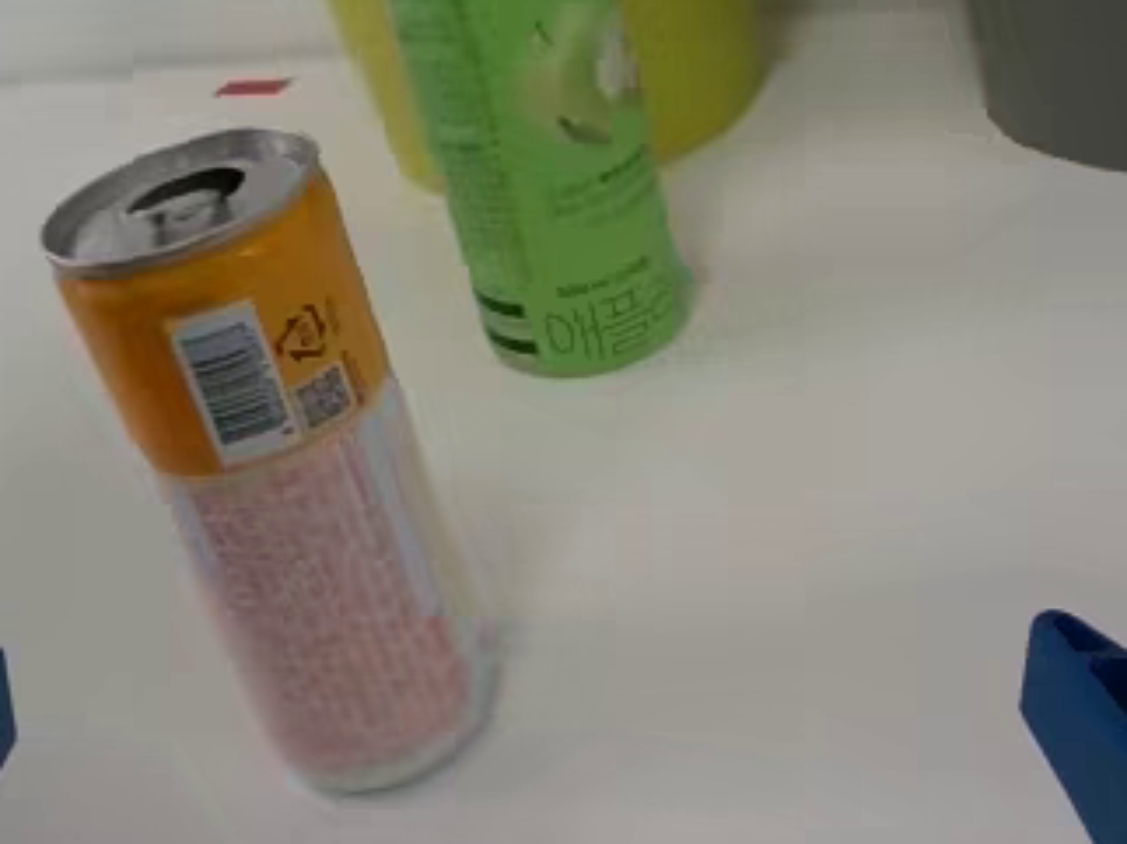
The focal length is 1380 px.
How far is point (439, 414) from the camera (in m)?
0.412
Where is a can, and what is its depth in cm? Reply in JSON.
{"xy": [229, 316], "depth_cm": 23.1}
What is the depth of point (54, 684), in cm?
34.5
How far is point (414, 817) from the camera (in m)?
0.282
